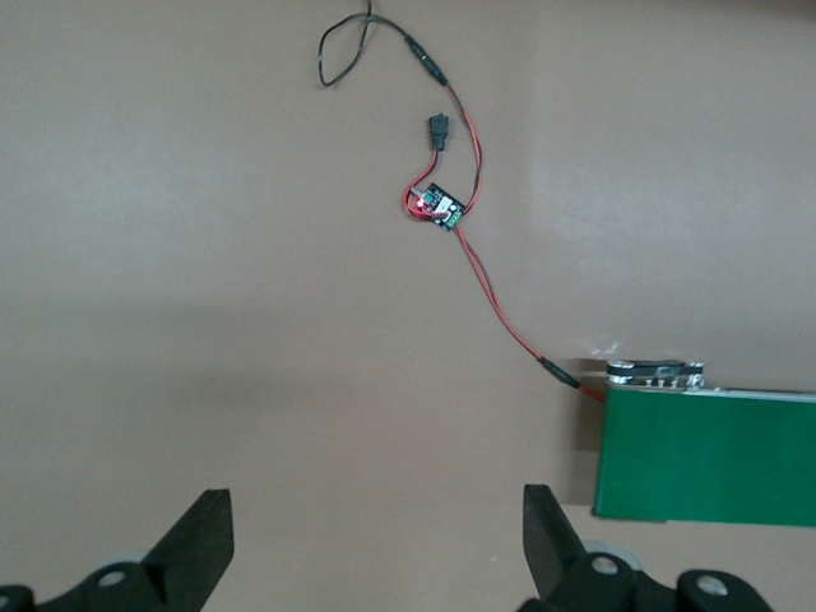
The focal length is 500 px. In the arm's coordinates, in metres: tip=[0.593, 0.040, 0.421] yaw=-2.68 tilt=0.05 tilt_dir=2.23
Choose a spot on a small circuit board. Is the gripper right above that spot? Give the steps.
Small circuit board: pixel (440, 203)
Going straight down, the gripper lands at: (400, 315)
Gap right in the image ≈ 0.048 m
Gap up in the image ≈ 0.130 m
Image right, in the arm's axes = (cos(yaw), sin(yaw)) = (cos(-2.68), sin(-2.68)) = (-0.895, -0.445)
Image up, in the arm's axes = (-sin(yaw), cos(yaw)) = (0.445, -0.895)
Move = gap right · image right + gap up · image up = 0.048 · (-0.895, -0.445) + 0.130 · (0.445, -0.895) = (0.015, -0.138) m
New position = tip + move = (0.593, 0.040) + (0.015, -0.138) = (0.608, -0.098) m
Length of the move = √(0.015² + (-0.138)²) = 0.139 m
Lined up (within 0.02 m)? 0.139 ≥ 0.02, so no
